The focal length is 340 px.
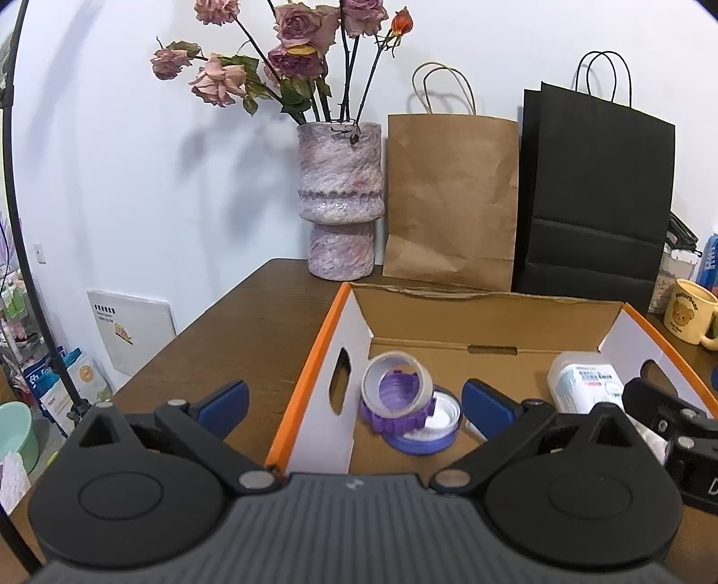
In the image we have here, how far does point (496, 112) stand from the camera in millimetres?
464

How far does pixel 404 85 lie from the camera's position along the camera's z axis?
0.48m

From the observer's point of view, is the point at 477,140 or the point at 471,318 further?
the point at 477,140

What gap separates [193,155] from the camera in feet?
2.02

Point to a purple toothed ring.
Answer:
(394, 420)

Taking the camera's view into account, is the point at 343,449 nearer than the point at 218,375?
Yes

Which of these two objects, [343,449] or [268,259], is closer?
[343,449]

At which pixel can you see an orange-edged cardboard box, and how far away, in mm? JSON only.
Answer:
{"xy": [310, 360], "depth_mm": 224}

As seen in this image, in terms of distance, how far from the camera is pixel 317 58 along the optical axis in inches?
12.87

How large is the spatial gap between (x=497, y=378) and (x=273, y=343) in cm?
24.9

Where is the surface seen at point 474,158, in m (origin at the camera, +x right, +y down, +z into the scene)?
(0.178, -0.214, 0.455)

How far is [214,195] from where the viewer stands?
0.65m

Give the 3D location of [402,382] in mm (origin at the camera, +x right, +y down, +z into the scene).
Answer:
(35, 64, 250)

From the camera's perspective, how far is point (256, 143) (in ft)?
1.91

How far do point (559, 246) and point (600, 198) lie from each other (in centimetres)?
10.2

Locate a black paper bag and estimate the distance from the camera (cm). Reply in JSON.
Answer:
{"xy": [591, 197], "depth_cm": 38.6}

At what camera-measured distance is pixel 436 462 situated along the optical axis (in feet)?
0.75

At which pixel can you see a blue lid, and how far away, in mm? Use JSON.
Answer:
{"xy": [433, 426], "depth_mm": 234}

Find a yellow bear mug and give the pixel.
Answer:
(691, 315)

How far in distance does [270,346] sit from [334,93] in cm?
43.8

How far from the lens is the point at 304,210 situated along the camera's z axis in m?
0.49

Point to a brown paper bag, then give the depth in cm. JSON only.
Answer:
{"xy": [450, 199], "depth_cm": 48.6}

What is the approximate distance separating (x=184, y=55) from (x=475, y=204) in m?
0.53
